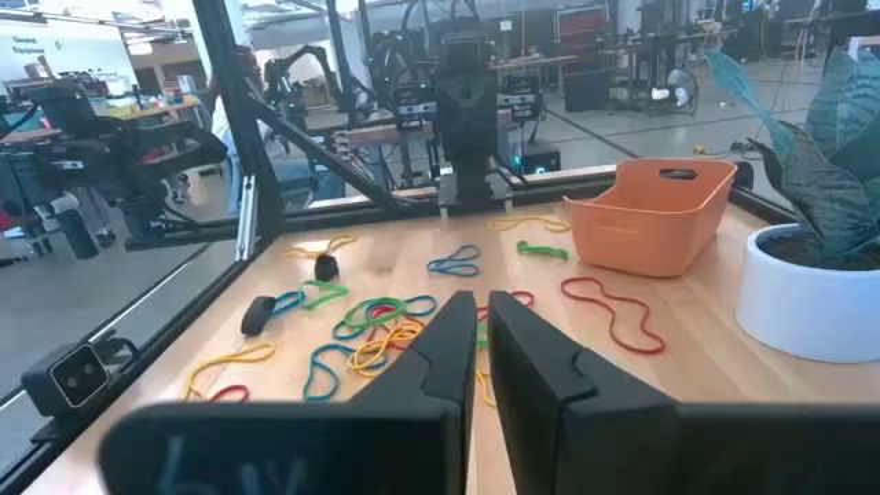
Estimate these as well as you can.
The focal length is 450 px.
is the gripper right of the orange bin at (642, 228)
Write 1 for yes and 0 for no. -> 0
Do we move right or left to line up with the white pot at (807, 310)? -> Right.
how far do I still have to push forward to be even with the orange bin -> 0.327m from the fingertips.
How far does the TCP still need to travel forward to reach the level of the white pot? -> About 0.198m along the axis.
